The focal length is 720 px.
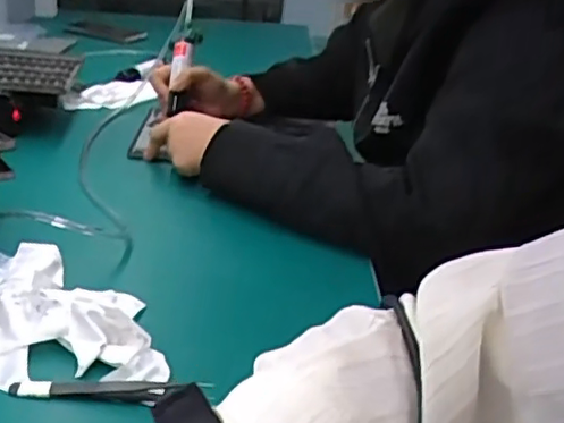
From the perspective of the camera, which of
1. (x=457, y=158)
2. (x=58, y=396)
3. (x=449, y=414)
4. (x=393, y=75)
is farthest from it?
(x=393, y=75)

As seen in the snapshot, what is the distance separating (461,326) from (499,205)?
1.357 feet

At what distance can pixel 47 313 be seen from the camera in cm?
48.6

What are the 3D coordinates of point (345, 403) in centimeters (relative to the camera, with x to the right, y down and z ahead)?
(2.4, 7.3, 27.2)

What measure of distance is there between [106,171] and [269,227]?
0.202 metres

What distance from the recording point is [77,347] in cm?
47.0

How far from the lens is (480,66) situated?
0.672 m

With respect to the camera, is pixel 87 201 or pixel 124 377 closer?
pixel 124 377

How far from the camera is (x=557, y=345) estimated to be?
0.269 meters

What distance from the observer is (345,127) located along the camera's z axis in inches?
42.28

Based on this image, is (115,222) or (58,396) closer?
(58,396)

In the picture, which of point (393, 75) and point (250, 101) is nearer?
point (393, 75)

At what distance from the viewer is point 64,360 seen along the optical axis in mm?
462

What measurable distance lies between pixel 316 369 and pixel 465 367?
2.23 inches

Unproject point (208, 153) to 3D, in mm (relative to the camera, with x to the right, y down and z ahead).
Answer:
(-77, -60, 746)

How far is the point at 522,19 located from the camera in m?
0.704

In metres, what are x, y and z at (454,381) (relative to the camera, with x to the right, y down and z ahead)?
(0.066, 0.066, 0.281)

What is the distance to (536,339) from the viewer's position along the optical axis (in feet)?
0.902

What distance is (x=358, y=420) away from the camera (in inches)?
10.63

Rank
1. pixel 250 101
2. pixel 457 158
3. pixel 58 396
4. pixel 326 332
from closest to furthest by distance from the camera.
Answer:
pixel 326 332
pixel 58 396
pixel 457 158
pixel 250 101

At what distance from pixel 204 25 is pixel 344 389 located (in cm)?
155.9

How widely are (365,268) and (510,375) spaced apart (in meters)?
0.379

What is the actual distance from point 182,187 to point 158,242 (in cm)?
10.7
